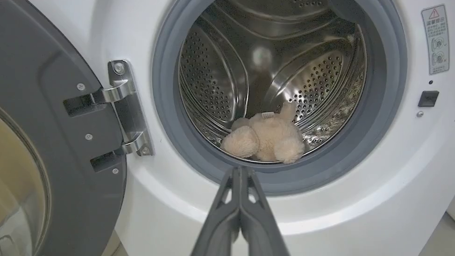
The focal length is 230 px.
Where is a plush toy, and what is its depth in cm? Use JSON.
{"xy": [264, 137], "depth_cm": 49.9}
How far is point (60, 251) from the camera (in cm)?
29.0
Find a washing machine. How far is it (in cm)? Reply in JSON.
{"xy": [94, 77], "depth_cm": 26.6}
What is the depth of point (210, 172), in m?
0.39
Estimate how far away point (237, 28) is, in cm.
60.5
